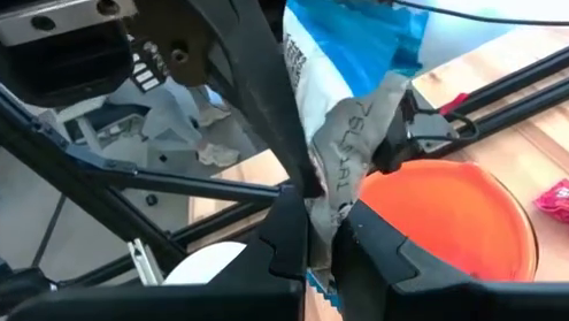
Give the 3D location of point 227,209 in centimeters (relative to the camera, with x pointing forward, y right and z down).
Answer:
(59.8, -9.1, 7.7)

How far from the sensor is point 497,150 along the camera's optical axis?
1.580ft

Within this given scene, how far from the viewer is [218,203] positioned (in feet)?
2.091

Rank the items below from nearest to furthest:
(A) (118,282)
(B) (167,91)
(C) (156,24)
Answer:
(C) (156,24)
(A) (118,282)
(B) (167,91)

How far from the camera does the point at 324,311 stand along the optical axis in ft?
1.460

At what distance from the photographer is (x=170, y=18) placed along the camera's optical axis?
0.103m

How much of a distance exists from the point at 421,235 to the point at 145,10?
1.171 ft

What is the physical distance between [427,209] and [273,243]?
33.3 centimetres

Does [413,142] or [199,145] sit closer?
[413,142]

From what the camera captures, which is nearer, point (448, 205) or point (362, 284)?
point (362, 284)

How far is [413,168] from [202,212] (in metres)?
0.394

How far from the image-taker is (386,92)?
66 millimetres

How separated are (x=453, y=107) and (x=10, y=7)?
539 mm

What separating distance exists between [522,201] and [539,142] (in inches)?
3.73

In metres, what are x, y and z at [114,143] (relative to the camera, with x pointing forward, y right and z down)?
(2.295, -1.035, -0.107)

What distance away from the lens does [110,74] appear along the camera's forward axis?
134 millimetres

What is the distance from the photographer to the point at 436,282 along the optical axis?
59mm

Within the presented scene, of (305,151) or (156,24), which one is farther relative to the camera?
(156,24)

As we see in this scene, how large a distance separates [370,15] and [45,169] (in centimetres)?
44.6

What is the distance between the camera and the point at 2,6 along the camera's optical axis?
111mm

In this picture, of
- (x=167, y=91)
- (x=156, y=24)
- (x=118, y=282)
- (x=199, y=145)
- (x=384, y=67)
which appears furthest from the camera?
(x=199, y=145)

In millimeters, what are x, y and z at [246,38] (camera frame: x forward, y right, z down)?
(83, -8, -27)

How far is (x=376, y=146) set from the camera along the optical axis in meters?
0.071
